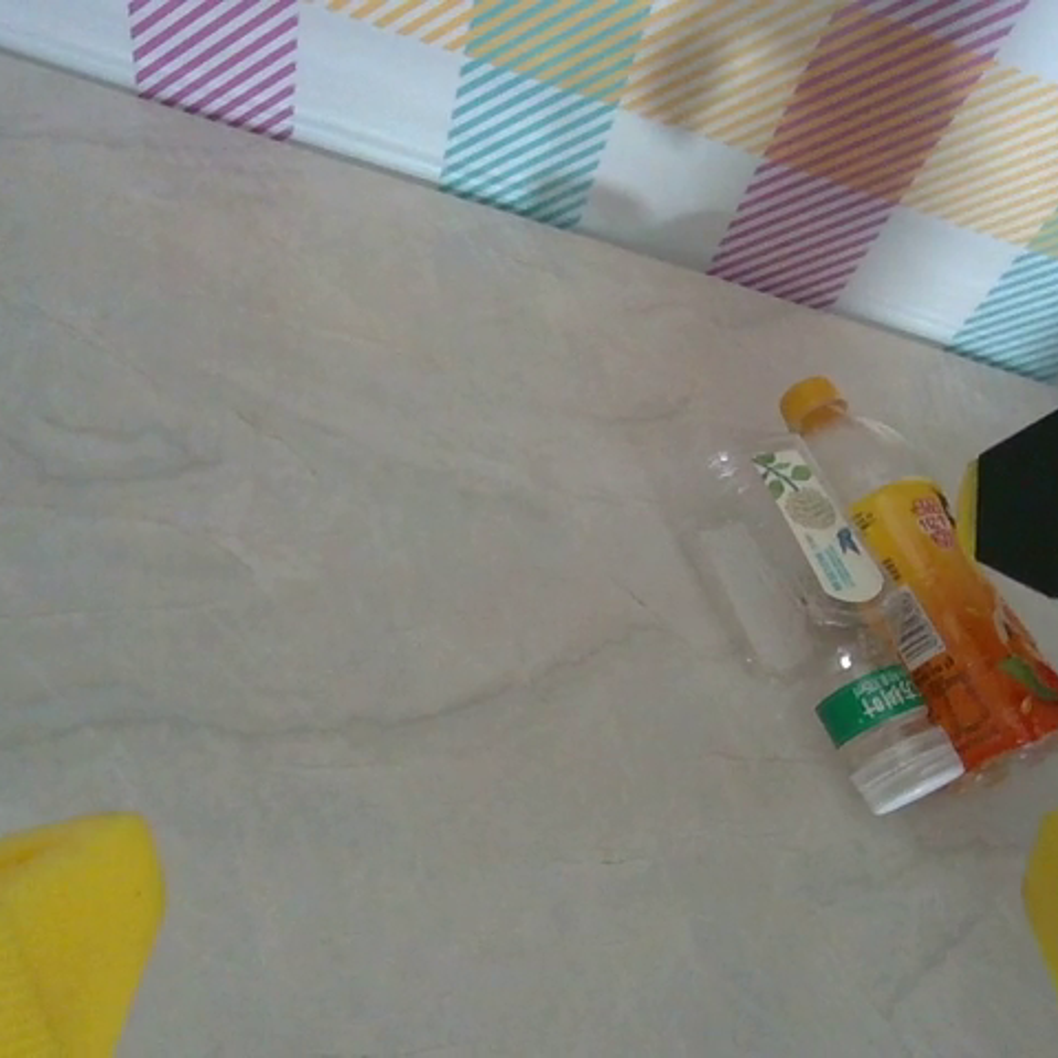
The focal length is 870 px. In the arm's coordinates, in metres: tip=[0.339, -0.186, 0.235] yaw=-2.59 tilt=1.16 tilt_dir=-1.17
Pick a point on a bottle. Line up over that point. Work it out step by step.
Bottle: pixel (986, 682)
Spot straight below the gripper: below the picture
Offset right in the picture ≈ 0.219 m
Offset up in the picture ≈ 0.136 m
Picture right, in the arm's axes = (cos(yaw), sin(yaw)) = (cos(-2.59), sin(-2.59)) = (-0.852, -0.524)
Picture up, in the arm's axes = (-sin(yaw), cos(yaw)) = (0.524, -0.852)
Move = offset right * picture right + offset up * picture up = 0.219 * (-0.852, -0.524) + 0.136 * (0.524, -0.852) = (-0.115, -0.231) m
New position = tip + move = (0.339, -0.186) + (-0.115, -0.231) = (0.224, -0.417) m
Length of the move = sqrt((-0.115)^2 + (-0.231)^2) = 0.258 m
Lined up to begin with (within 0.02 m)? 0.258 >= 0.02, so no
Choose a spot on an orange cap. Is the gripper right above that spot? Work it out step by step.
Orange cap: pixel (810, 395)
Spot straight below the gripper: below the picture
Offset right in the picture ≈ 0.173 m
Offset up in the picture ≈ 0.295 m
Picture right, in the arm's axes = (cos(yaw), sin(yaw)) = (cos(-2.59), sin(-2.59)) = (-0.852, -0.524)
Picture up, in the arm's axes = (-sin(yaw), cos(yaw)) = (0.524, -0.852)
Move = offset right * picture right + offset up * picture up = 0.173 * (-0.852, -0.524) + 0.295 * (0.524, -0.852) = (0.007, -0.342) m
New position = tip + move = (0.339, -0.186) + (0.007, -0.342) = (0.346, -0.528) m
Length of the move = sqrt(0.007^2 + (-0.342)^2) = 0.342 m
Lined up (within 0.02 m)? 0.342 >= 0.02, so no
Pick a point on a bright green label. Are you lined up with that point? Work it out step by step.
Bright green label: pixel (884, 695)
Spot straight below the gripper: below the picture
Offset right in the picture ≈ 0.177 m
Offset up in the picture ≈ 0.129 m
Picture right, in the arm's axes = (cos(yaw), sin(yaw)) = (cos(-2.59), sin(-2.59)) = (-0.852, -0.524)
Picture up, in the arm's axes = (-sin(yaw), cos(yaw)) = (0.524, -0.852)
Move = offset right * picture right + offset up * picture up = 0.177 * (-0.852, -0.524) + 0.129 * (0.524, -0.852) = (-0.083, -0.203) m
New position = tip + move = (0.339, -0.186) + (-0.083, -0.203) = (0.256, -0.389) m
Length of the move = sqrt((-0.083)^2 + (-0.203)^2) = 0.219 m
Lined up (within 0.02 m)? 0.219 >= 0.02, so no
